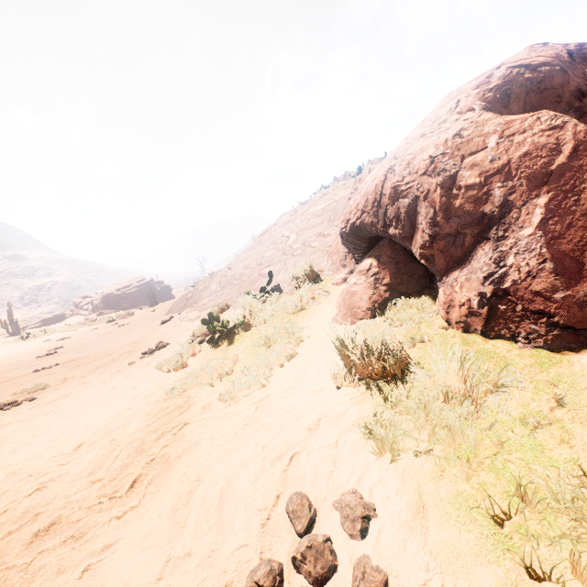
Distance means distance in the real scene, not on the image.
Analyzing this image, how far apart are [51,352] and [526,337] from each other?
14358 mm

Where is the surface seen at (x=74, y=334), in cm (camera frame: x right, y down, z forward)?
(-1326, 247, 1780)

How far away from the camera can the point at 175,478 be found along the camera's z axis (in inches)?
84.2

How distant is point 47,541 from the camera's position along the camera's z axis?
195 cm

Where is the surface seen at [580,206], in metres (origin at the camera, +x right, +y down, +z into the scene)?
(1.93, -0.58, 1.97)

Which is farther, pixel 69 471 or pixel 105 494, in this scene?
pixel 69 471

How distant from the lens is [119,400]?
418cm

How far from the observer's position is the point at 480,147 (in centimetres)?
245

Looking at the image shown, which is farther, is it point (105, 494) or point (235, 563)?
point (105, 494)

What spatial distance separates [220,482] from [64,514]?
1219 mm

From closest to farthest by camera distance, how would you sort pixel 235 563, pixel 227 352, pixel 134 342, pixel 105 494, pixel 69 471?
pixel 235 563 < pixel 105 494 < pixel 69 471 < pixel 227 352 < pixel 134 342

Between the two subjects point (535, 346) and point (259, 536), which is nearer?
point (259, 536)

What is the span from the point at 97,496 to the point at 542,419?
3024 millimetres

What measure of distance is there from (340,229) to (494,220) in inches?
81.9

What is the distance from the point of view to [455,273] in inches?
99.9

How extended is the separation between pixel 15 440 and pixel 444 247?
5461 mm

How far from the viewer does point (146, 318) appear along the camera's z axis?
1722 cm

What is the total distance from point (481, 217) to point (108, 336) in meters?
15.2

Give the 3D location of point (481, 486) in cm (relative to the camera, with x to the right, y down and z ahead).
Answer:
(87, 89, 135)

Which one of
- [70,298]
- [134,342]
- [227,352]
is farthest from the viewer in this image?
[70,298]

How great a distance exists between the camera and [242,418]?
2584 mm

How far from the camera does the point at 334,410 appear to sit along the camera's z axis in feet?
7.35

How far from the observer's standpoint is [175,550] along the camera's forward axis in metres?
1.57
